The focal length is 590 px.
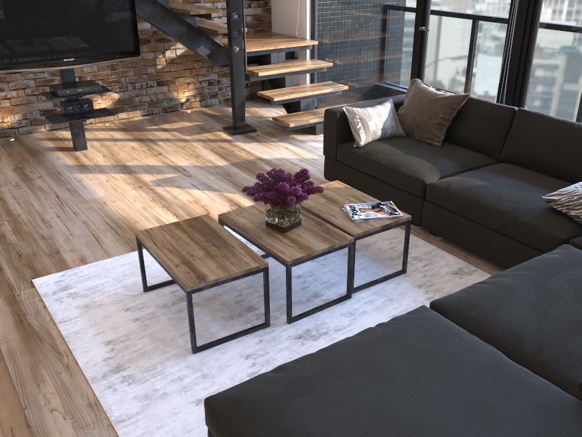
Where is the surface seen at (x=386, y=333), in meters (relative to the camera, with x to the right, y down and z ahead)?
(0.36, 0.43, 2.18)

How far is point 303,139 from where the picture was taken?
5637 millimetres

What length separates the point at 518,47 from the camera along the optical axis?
170 inches

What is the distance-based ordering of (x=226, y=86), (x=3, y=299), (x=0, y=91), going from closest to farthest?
(x=3, y=299) → (x=0, y=91) → (x=226, y=86)

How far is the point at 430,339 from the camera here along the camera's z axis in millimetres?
2137

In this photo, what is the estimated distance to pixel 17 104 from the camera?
18.7ft

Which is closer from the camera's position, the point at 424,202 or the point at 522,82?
the point at 424,202

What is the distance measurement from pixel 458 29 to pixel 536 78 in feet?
2.69

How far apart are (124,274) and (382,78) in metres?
3.35

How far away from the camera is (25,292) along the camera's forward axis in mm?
3167

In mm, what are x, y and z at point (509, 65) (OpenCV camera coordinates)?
(1617, -1132, 4406)

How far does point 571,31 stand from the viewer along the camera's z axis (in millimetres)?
4004

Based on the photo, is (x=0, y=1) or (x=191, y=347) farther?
(x=0, y=1)

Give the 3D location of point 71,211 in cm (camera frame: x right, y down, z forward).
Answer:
(-151, -5, 414)

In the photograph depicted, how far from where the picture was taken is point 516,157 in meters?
3.84

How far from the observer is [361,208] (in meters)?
3.22

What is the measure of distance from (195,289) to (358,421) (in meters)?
1.05

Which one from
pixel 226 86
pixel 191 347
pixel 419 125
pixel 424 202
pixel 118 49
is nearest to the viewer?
pixel 191 347

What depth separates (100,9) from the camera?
4909 millimetres

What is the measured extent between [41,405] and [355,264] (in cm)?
178

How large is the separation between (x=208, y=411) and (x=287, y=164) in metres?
3.29

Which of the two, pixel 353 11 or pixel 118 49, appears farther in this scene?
pixel 353 11

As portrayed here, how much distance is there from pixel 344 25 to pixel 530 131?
2730 millimetres
